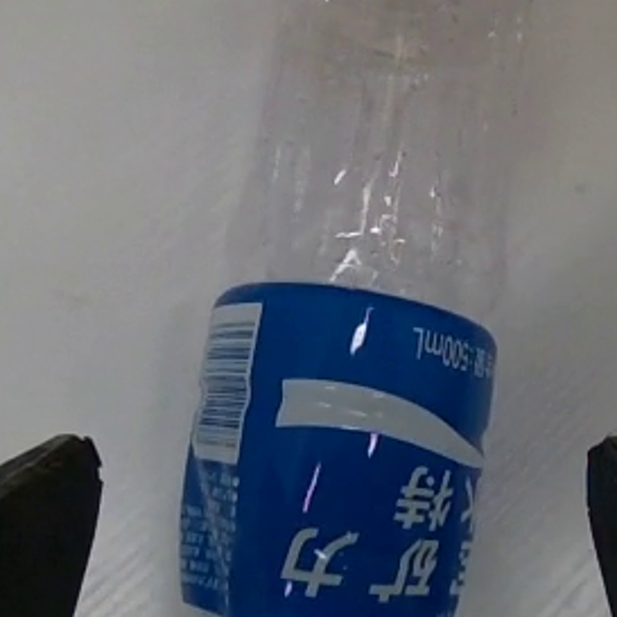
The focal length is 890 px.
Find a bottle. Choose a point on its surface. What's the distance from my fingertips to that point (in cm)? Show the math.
Where the fingertips would meet: pixel (342, 450), depth ~ 14.9 cm
Bottle: pixel (333, 471), depth ~ 16.5 cm
Forward = object depth - fingertip depth = 16.5 - 14.9 = 1.6 cm
Right of the fingertips ~ -0.2 cm
Down from the fingertips ~ 0.6 cm
Total distance = sqrt(forward**2 + right**2 + down**2) = sqrt(1.6**2 + (-0.2)**2 + 0.6**2) = 1.7 cm
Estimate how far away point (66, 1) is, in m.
0.242
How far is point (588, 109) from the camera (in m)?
0.248
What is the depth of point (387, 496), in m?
0.167
